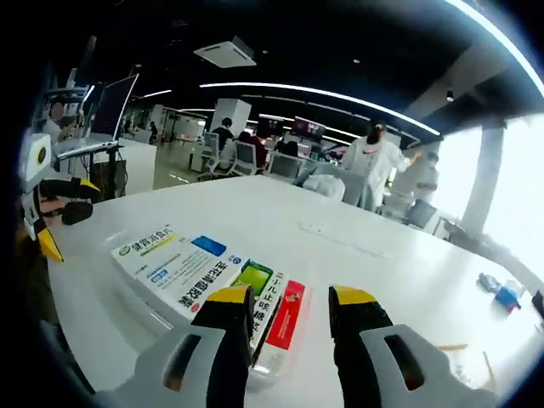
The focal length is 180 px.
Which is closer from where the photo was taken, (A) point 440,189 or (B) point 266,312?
(B) point 266,312

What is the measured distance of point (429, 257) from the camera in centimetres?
54.8

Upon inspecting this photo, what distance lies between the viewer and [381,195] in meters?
1.41

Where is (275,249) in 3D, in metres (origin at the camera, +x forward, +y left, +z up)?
(0.378, 0.029, -0.091)

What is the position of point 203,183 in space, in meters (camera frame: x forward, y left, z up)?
(0.686, 0.358, 0.100)

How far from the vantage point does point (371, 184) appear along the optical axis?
1.35 meters

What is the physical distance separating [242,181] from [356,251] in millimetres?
644

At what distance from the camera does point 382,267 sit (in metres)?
0.41

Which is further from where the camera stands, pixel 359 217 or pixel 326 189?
pixel 326 189

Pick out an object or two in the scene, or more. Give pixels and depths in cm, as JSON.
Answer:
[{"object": "tabletop", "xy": [357, 229], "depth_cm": 64.4}, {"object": "boxes", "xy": [204, 268], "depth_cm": 17.5}]

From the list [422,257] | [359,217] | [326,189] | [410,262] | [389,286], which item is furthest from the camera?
[326,189]

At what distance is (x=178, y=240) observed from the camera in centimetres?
20.1

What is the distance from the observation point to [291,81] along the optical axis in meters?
3.58

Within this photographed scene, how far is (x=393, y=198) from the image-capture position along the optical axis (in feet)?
9.94

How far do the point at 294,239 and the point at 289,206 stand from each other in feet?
0.88

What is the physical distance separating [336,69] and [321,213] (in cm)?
345.2

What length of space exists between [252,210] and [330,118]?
5.50 metres

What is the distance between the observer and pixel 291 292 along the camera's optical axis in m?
0.20
